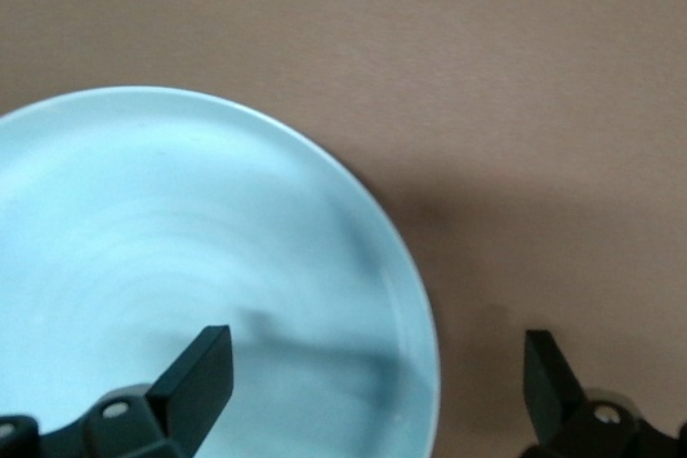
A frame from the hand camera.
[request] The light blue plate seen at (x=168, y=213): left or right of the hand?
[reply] left
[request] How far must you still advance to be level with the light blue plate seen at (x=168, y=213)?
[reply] 1.3 cm
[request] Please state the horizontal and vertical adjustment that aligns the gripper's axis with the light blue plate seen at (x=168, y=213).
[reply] left: 7.4 cm, up: 4.0 cm
